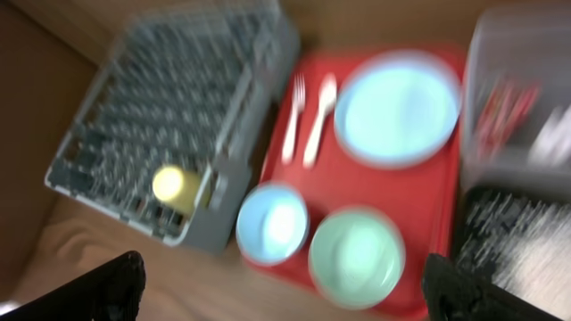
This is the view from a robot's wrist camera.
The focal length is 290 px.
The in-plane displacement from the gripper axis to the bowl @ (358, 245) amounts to 10.7 cm right and 21.4 cm down.
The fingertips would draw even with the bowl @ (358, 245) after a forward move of 25.6 cm.
